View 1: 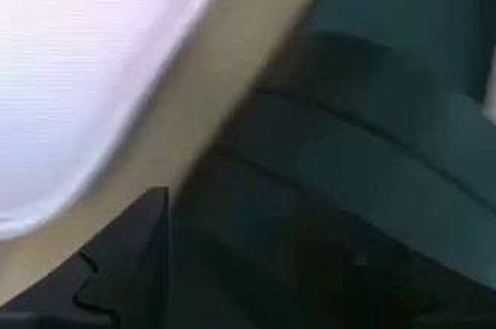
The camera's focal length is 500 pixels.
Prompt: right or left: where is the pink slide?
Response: left

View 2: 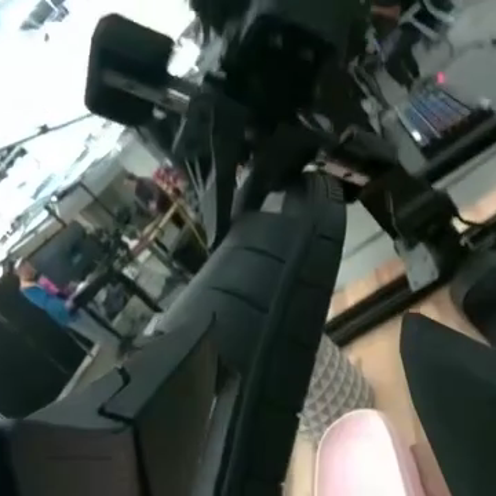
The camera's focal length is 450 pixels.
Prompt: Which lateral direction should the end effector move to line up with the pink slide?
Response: right

